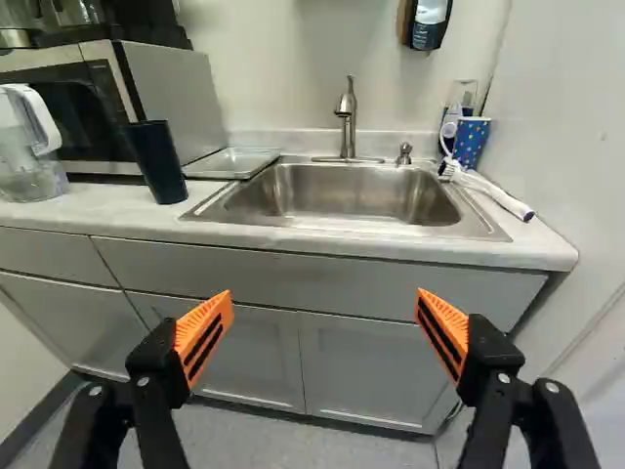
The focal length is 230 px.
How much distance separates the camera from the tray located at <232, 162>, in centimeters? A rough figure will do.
85

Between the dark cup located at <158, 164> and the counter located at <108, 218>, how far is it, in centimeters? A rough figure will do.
16

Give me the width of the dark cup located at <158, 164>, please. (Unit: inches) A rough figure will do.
3

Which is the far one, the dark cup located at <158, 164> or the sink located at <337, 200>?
sink

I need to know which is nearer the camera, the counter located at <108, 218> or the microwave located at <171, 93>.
counter

